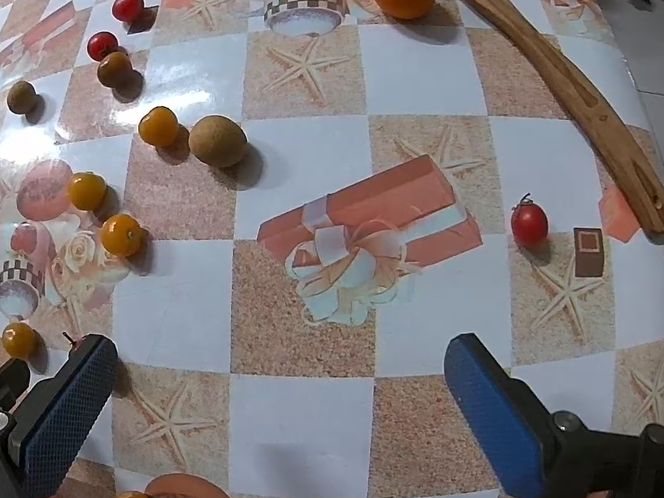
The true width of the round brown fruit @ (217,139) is 3 cm.
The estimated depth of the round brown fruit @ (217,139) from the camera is 18 cm.
